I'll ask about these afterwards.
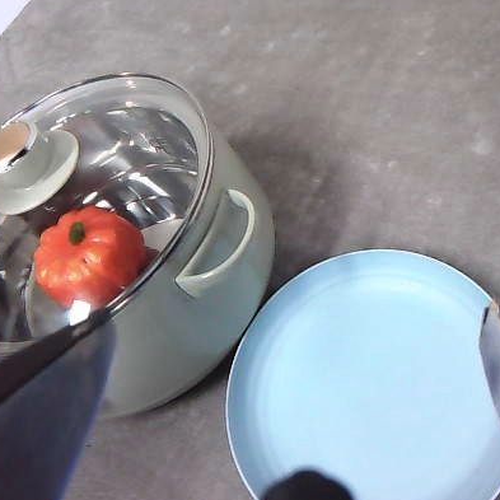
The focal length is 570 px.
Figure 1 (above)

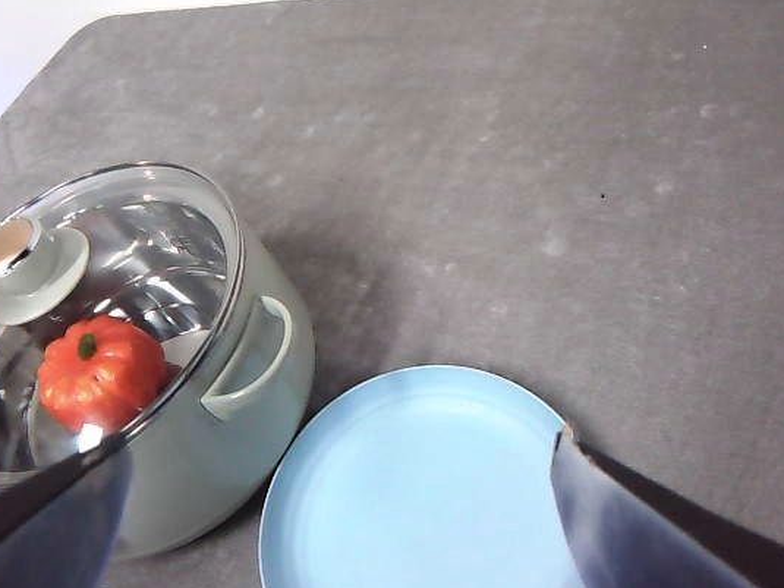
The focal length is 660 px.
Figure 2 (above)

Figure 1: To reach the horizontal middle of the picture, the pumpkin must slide right.
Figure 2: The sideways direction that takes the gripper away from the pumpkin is right.
